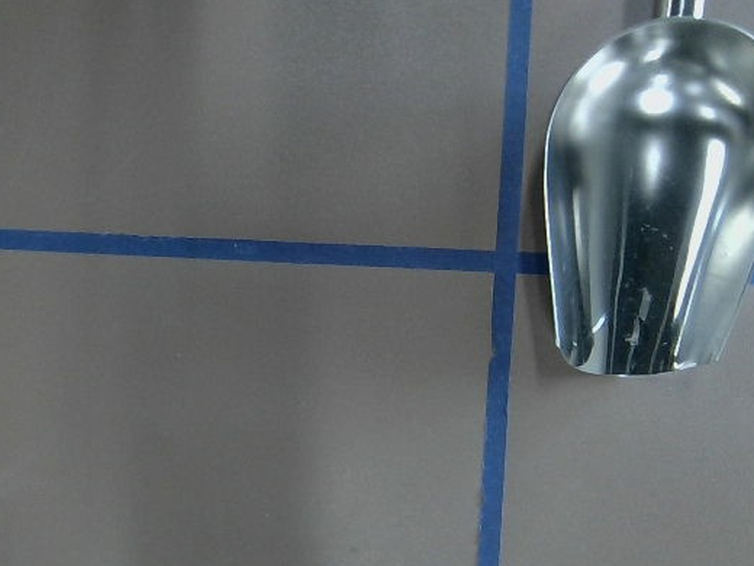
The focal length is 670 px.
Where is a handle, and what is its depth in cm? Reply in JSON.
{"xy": [680, 0], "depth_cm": 26.7}
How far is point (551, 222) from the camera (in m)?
0.287
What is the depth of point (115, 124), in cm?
31.8
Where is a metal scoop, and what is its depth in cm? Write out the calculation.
Pixel: (661, 160)
Endpoints: (660, 18), (660, 372)
Apparent size = 372 - 18 = 354 px
Actual size ≈ 14.5 cm
Distance = focal length · actual size / apparent size = 670 · 14.5 / 354 = 27.4 cm
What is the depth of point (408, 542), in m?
0.313
